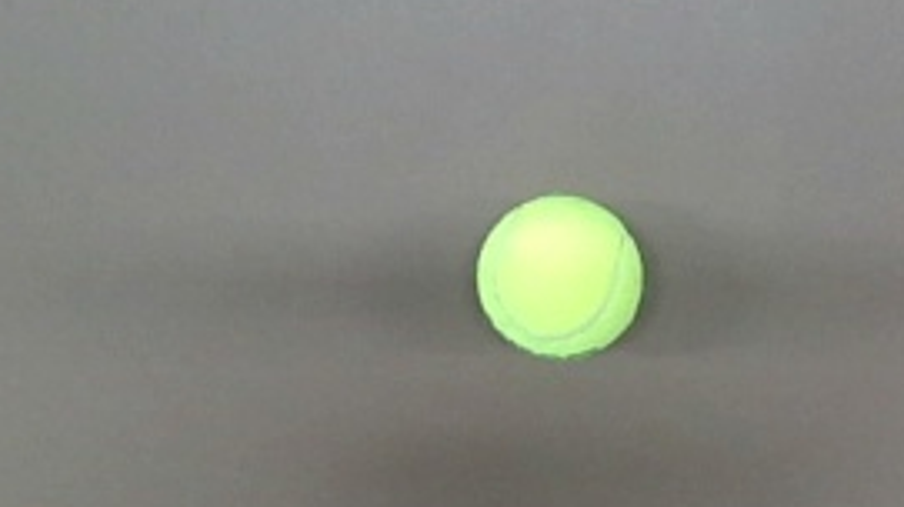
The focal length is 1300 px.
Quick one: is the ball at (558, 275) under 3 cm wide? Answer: No
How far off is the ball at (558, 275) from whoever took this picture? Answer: I'd say 46.6 cm.
